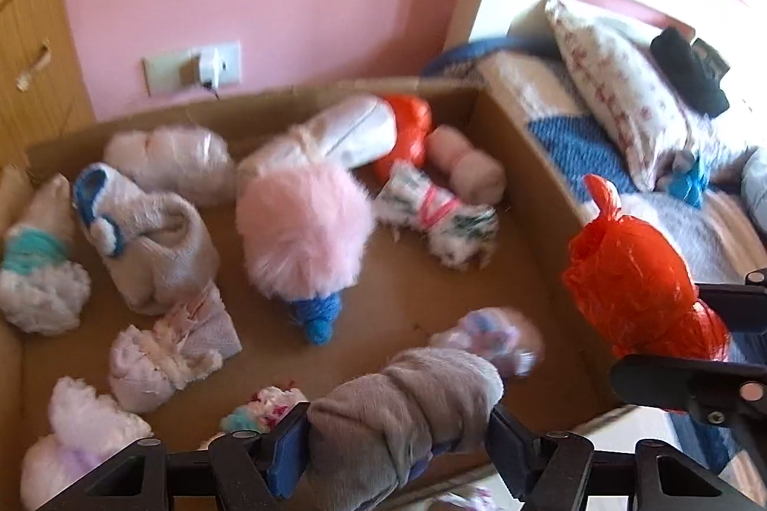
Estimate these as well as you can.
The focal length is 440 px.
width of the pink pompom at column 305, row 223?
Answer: 5.9 centimeters
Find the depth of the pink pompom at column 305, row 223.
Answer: 17.2 centimeters
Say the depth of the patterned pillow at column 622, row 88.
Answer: 54.0 centimeters
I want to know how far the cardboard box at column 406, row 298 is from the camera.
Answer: 22.6 centimeters
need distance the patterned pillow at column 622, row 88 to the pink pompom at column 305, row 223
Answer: 60.5 centimeters
